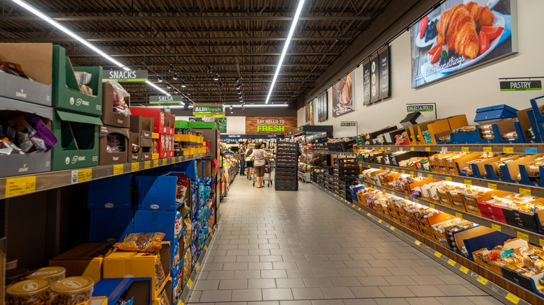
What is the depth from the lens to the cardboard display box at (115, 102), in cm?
128.4
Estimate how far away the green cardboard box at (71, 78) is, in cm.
104.4
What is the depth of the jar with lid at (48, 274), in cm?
116.3
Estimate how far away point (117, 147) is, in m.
1.275
